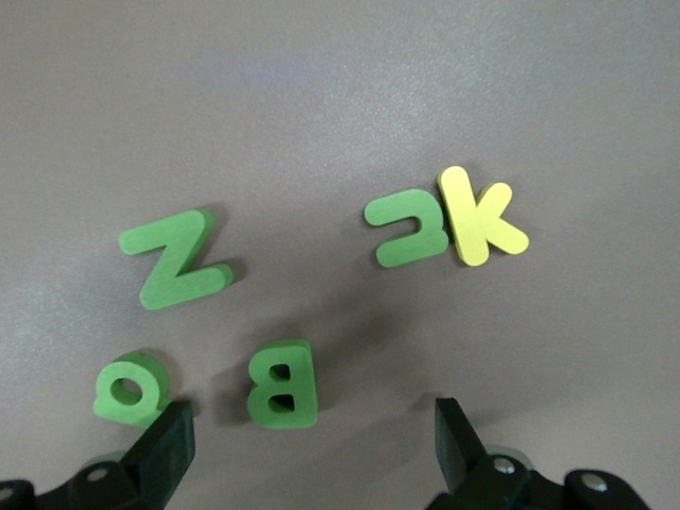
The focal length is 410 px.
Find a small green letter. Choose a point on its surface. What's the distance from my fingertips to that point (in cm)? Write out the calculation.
Where the fingertips would meet: at (315, 406), depth ≈ 16.4 cm
Small green letter: at (282, 398), depth ≈ 15.2 cm
Forward = object depth - fingertip depth = 15.2 - 16.4 = -1.2 cm
Right of the fingertips ≈ -1.1 cm
Down from the fingertips ≈ -0.7 cm
Straight-line distance = √(forward² + right² + down²) = √((-1.2)² + (-1.1)² + (-0.7)²) = 1.8 cm
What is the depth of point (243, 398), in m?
0.154
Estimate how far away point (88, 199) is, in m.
0.144
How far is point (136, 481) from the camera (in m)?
0.110
